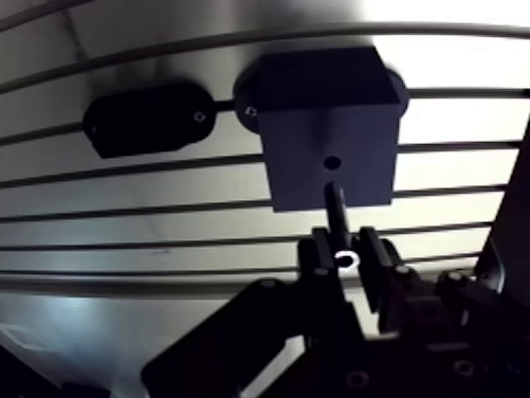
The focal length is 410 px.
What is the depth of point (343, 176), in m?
0.23
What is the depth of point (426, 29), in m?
0.23
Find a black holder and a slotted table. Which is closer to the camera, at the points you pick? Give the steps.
Black holder: at (148, 115), depth ≈ 27.0 cm
Slotted table: at (90, 212), depth ≈ 37.2 cm
Compare the depths: 27.0 < 37.2
Closer to the camera: black holder
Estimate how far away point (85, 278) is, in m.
0.45
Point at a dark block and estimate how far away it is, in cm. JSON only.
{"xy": [328, 115], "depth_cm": 20.2}
